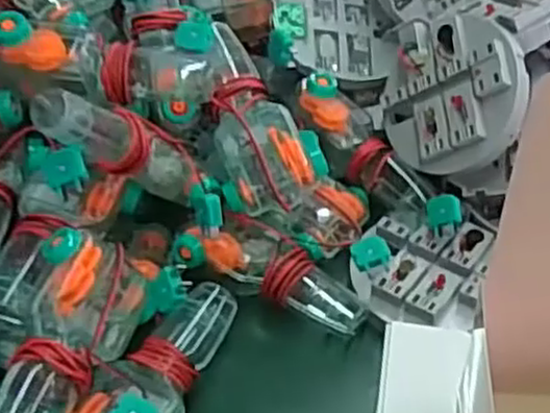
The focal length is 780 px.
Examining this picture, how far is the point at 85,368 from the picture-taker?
0.40 metres

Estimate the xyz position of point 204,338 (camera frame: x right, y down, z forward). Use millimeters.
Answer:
(-38, 75, 445)

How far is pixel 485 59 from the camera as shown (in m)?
0.47

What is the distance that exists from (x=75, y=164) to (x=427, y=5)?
291 millimetres

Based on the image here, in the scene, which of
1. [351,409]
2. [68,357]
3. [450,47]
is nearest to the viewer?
[68,357]

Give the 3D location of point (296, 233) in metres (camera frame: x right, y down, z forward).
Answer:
(0.015, 0.018, 0.505)

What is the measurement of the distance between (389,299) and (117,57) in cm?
21.1

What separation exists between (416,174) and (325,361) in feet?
0.46

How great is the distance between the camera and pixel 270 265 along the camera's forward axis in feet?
1.55

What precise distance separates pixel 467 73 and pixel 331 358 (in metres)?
0.20

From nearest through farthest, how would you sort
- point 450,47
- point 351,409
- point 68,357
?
point 68,357 → point 351,409 → point 450,47

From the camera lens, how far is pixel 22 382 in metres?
0.39

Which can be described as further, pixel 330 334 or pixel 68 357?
pixel 330 334

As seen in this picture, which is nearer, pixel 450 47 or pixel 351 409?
pixel 351 409

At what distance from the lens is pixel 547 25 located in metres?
0.49

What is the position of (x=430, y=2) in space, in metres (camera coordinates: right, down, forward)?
(0.118, -0.152, 0.583)

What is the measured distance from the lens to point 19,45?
0.47 m

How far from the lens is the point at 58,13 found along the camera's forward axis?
502 millimetres

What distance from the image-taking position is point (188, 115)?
20.15 inches

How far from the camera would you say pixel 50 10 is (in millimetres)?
501

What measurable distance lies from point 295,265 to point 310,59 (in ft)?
0.54

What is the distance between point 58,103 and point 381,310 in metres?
0.21
